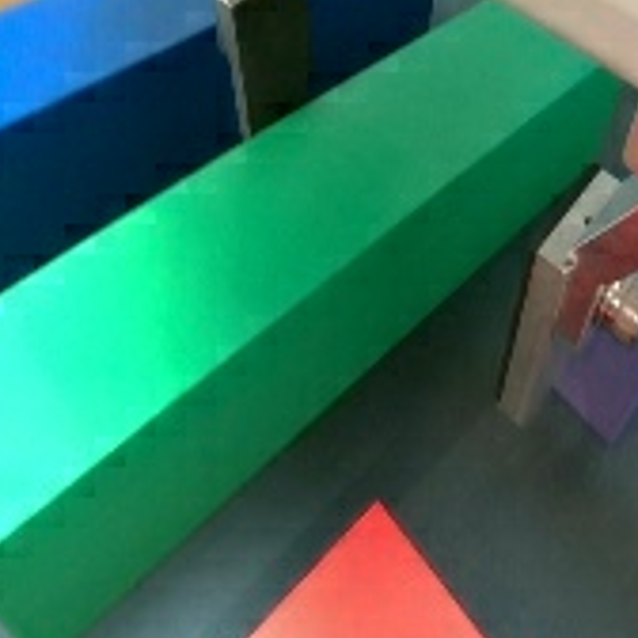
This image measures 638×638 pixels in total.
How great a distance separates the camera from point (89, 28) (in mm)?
164

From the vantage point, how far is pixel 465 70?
6.36 inches

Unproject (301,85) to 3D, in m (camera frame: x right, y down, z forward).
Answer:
(-0.005, -0.050, 0.176)

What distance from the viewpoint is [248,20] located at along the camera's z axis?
0.159 meters

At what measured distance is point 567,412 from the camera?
151 mm

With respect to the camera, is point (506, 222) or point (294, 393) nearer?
point (294, 393)

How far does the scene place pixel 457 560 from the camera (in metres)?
0.131

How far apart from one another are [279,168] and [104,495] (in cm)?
6.6

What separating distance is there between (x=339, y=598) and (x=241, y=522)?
4.4 centimetres

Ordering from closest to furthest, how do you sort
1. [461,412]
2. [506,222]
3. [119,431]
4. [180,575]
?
[119,431] < [180,575] < [461,412] < [506,222]

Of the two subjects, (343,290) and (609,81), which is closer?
(343,290)

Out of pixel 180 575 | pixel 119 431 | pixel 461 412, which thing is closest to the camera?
pixel 119 431

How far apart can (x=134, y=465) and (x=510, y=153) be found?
0.108 metres

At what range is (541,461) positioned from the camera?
0.471 feet

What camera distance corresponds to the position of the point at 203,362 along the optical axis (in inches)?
4.37

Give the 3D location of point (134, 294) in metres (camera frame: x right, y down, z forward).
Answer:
(-0.036, -0.003, 0.119)

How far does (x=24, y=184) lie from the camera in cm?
15.3

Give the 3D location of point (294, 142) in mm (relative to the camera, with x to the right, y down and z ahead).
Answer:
(-6, -31, 144)

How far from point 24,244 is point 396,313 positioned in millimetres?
98

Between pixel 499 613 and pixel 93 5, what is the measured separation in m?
0.157

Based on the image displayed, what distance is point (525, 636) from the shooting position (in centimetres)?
12.2

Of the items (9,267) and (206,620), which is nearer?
(206,620)

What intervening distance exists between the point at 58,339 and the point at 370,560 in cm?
6.5
